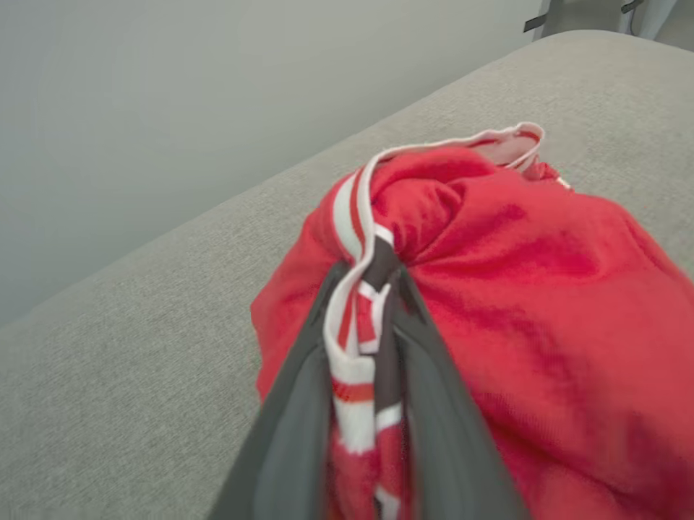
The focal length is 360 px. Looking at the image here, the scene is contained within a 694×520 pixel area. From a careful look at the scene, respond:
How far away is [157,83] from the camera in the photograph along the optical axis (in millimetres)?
360

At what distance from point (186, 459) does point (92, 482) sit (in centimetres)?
4.1

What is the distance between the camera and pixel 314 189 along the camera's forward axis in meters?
0.262

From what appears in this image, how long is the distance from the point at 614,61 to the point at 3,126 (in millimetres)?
653

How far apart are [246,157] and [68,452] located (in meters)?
0.378

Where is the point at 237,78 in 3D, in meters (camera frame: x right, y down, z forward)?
(-0.127, -0.211, 0.401)

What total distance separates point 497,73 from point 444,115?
0.412 ft

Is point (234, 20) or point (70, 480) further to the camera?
point (234, 20)

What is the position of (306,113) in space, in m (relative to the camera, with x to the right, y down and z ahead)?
(-0.056, -0.203, 0.479)

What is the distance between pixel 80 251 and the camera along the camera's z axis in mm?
396

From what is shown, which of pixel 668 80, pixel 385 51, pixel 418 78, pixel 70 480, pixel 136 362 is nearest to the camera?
pixel 70 480

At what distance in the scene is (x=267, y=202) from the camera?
25.8 centimetres

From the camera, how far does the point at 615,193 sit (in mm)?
245

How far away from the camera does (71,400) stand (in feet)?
0.568

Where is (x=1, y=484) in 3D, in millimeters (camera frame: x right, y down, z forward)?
(-153, 100, 151)

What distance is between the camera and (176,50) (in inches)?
13.80

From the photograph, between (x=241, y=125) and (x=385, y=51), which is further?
(x=385, y=51)

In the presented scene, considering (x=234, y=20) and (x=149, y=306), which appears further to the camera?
(x=234, y=20)

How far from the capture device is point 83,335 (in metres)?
0.197

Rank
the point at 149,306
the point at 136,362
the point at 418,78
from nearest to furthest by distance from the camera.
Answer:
1. the point at 136,362
2. the point at 149,306
3. the point at 418,78

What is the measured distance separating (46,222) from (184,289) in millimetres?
275

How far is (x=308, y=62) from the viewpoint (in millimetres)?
435

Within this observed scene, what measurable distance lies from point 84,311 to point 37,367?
0.036 m
